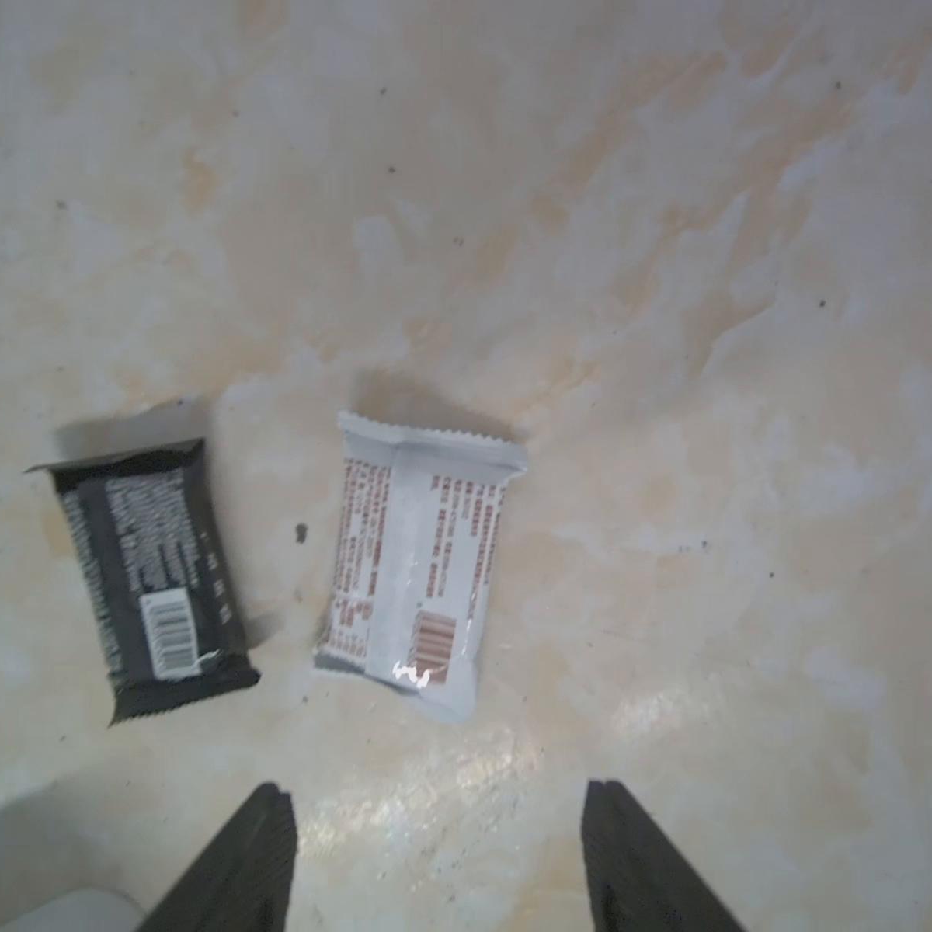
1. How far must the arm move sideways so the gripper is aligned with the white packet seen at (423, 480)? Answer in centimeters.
left by 0.6
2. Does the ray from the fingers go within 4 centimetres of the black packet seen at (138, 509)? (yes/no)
no
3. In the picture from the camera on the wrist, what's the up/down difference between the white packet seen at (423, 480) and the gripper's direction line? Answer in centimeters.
up by 2.2
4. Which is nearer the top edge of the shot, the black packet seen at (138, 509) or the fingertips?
the black packet seen at (138, 509)
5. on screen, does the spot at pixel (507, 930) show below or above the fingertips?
below
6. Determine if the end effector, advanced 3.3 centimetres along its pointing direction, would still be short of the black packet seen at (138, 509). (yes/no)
yes
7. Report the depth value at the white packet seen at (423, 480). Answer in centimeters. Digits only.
15.1
